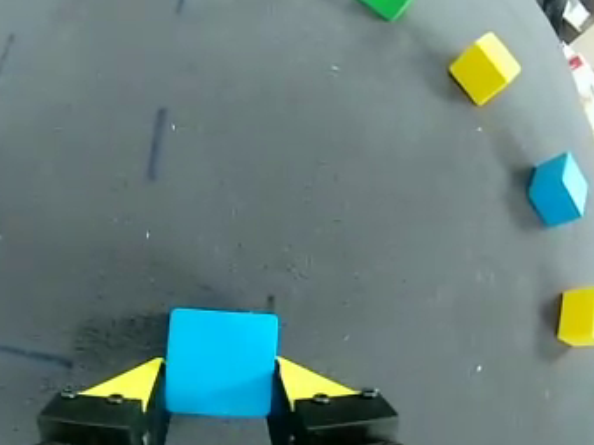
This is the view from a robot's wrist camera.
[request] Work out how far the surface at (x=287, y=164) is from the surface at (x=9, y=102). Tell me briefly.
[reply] Just about 12.6 cm.
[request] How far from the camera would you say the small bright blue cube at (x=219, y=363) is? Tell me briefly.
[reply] Maybe 9.3 cm.
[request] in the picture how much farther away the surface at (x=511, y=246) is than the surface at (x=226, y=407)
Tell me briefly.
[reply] by 9.3 cm
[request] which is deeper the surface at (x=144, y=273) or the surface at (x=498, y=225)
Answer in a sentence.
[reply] The more distant is the surface at (x=498, y=225).
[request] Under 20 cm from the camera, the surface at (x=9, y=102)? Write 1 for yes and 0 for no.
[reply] 1
